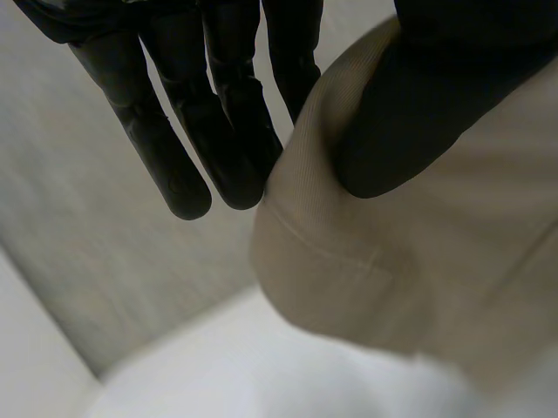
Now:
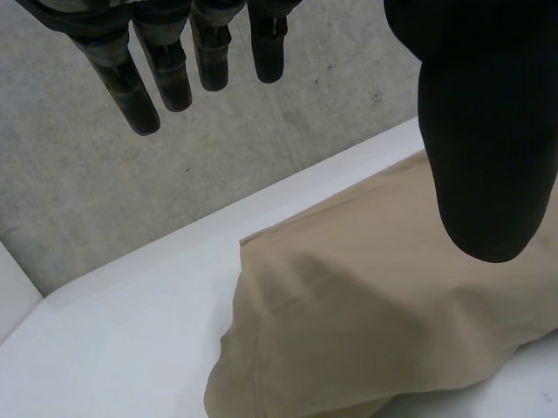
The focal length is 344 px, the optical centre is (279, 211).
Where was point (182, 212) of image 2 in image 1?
[241, 280]
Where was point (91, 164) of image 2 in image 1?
[146, 235]
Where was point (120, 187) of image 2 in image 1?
[176, 258]
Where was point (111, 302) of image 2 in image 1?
[180, 406]
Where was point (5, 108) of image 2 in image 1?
[61, 185]
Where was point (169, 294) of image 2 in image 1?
[255, 407]
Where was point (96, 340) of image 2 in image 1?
out of view
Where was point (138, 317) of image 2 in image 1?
out of view
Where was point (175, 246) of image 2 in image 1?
[241, 325]
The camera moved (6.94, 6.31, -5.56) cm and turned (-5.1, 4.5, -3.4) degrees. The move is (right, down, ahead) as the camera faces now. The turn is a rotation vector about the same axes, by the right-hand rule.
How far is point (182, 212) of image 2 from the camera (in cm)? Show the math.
In image 1: (241, 280)
Lens distortion: small
Without the rotation = (241, 280) rotated by (5.1, -4.5, 3.4) degrees = (211, 246)
Disparity in y = 246 - 212 = 34 px
Pixels from centre = 246 - 211 = 35 px
Depth = (focal length × move down - pixels from centre × move ahead) / disparity = (344 × 6.31 - 35 × (-5.56)) / 34 = (2170.64 - (-194.6)) / 34 = 2365.24 / 34 = 69.6 cm
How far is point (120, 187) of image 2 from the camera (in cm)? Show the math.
In image 1: (176, 258)
Lens distortion: small
Without the rotation = (176, 258) rotated by (5.1, -4.5, 3.4) degrees = (145, 221)
Disparity in y = 221 - 187 = 34 px
Pixels from centre = 221 - 211 = 10 px
Depth = (focal length × move down - pixels from centre × move ahead) / disparity = (344 × 6.31 - 10 × (-5.56)) / 34 = (2170.64 - (-55.6)) / 34 = 2226.24 / 34 = 65.5 cm
